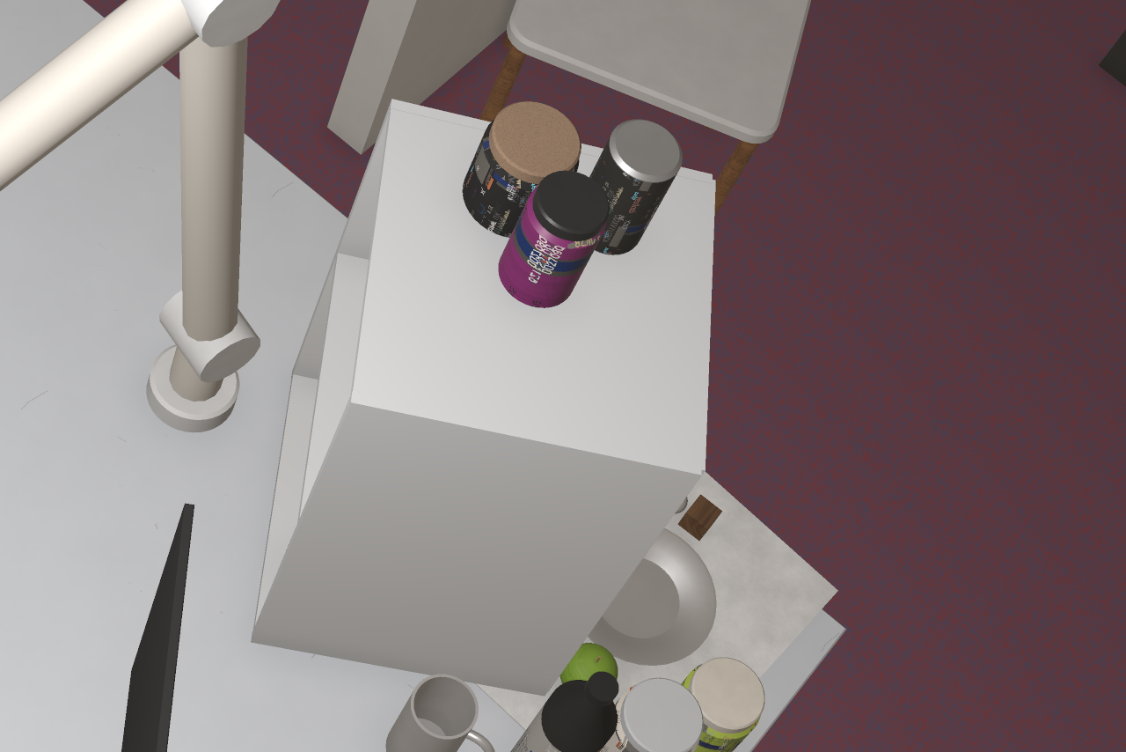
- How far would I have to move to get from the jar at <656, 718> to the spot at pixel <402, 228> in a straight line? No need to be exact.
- Roughly 57 centimetres in a straight line.
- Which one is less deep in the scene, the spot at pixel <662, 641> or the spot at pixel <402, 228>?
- The nearer one is the spot at pixel <402, 228>.
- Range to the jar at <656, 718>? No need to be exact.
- About 224 centimetres from the camera.
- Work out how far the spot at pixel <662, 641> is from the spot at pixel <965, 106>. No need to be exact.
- approx 211 centimetres
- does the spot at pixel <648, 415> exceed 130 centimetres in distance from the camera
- Yes.
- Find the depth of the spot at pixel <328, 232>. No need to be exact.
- I'd estimate 257 centimetres.
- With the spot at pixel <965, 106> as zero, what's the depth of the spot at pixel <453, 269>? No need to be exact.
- My estimate is -227 centimetres.
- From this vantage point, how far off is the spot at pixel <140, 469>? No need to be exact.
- It's about 235 centimetres away.
